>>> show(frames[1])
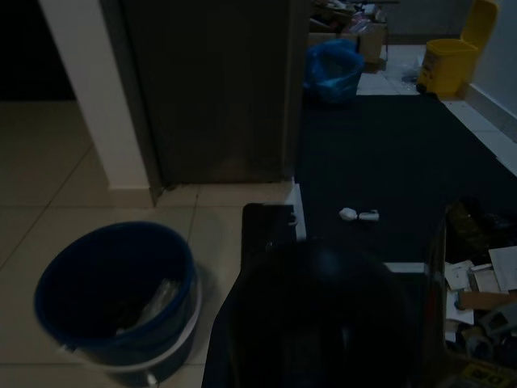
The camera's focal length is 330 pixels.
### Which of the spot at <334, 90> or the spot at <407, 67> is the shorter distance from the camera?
spot at <334, 90>

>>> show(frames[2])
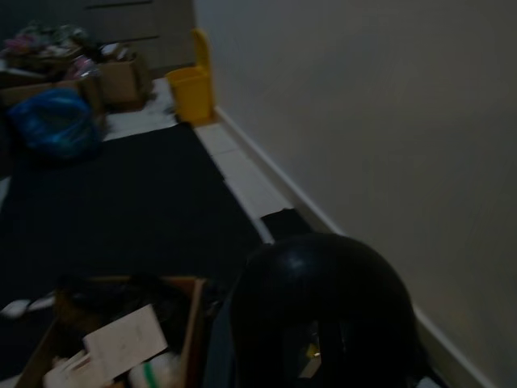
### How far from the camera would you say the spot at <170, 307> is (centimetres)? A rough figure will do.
67

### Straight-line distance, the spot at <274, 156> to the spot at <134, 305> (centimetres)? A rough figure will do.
73

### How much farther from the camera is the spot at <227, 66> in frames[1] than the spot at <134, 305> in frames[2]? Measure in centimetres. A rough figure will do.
27

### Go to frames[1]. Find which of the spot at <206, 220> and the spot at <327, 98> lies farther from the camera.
spot at <327, 98>

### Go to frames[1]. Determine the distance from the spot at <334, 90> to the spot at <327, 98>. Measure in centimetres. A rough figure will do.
5

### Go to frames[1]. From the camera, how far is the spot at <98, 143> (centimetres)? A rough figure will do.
95

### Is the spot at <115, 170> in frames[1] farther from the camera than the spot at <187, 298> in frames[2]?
Yes

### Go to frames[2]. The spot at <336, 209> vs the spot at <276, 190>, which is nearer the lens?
spot at <336, 209>

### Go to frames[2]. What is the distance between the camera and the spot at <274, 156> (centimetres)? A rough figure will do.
121

